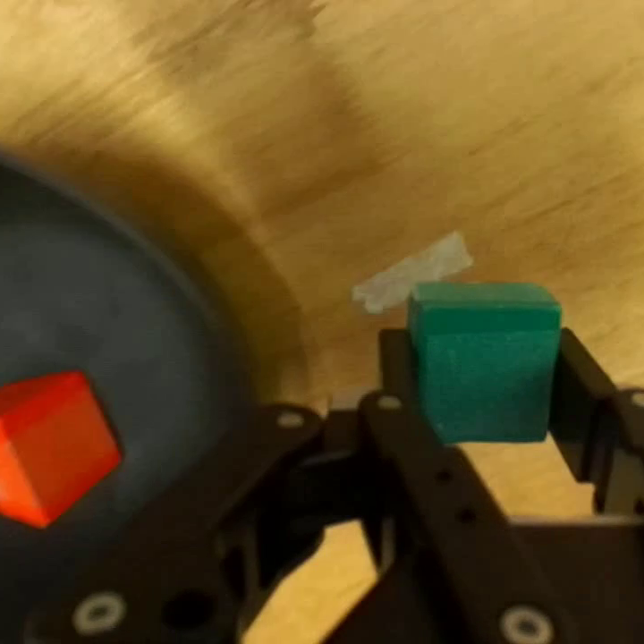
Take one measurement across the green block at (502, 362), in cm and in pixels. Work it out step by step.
Physical size ≈ 3.2 cm
Edge pixels: (416, 362), (556, 362)
Size in pixels = 556 - 416 = 140 px
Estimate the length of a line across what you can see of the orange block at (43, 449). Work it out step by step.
Physical size ≈ 4.8 cm
Edge pixels: (9, 383), (72, 504)
Size in pixels = √((72 - 9)² + (504 - 383)²) = 136 px
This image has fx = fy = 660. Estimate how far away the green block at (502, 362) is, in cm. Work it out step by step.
Distance from the camera = focal length × physical size / size in pixels = 660 × 3.2 / 140 = 15.1 cm
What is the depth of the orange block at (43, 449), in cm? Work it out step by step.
Distance from the camera = focal length × physical size / size in pixels = 660 × 4.8 / 136 = 23.3 cm
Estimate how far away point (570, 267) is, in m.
0.218
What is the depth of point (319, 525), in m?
0.121
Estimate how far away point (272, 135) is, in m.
0.205
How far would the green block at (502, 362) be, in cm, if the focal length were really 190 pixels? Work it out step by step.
Distance from the camera = focal length × physical size / size in pixels = 190 × 3.2 / 140 = 4.3 cm
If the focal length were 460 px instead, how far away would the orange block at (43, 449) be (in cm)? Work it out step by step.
Distance from the camera = focal length × physical size / size in pixels = 460 × 4.8 / 136 = 16.2 cm
